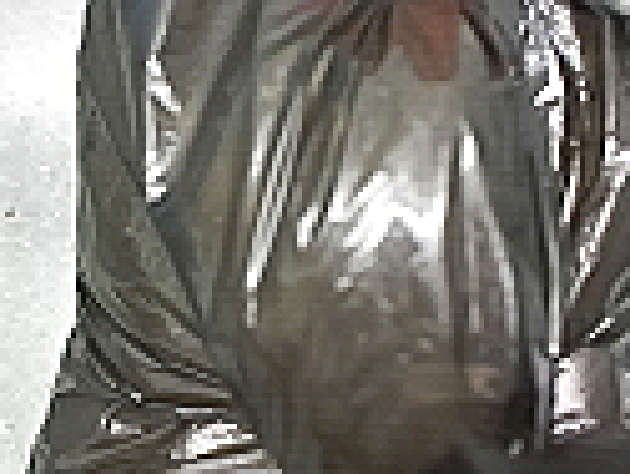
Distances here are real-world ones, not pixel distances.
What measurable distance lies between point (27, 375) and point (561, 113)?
2.420 ft

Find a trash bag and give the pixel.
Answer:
[390, 254]

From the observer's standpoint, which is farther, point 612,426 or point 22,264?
point 22,264

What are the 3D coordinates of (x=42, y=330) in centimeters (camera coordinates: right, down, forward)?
(-39.2, 13.5, 65.2)

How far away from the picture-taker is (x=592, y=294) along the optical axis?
133mm

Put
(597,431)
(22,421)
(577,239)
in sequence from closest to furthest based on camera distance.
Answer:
(597,431) → (577,239) → (22,421)

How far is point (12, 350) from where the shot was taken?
640 mm

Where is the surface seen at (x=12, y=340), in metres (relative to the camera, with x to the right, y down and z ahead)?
(-0.429, 0.147, 0.641)

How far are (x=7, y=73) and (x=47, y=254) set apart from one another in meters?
0.277

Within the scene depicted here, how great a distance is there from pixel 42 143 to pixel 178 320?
2.190 feet

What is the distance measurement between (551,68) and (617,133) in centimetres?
2.7

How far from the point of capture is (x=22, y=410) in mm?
639

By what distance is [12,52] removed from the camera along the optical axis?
2.216 feet

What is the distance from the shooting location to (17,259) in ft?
2.133

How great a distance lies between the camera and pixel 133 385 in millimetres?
147

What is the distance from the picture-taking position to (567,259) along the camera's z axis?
126 millimetres

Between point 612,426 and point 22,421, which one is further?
point 22,421

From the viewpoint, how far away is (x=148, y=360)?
144 mm
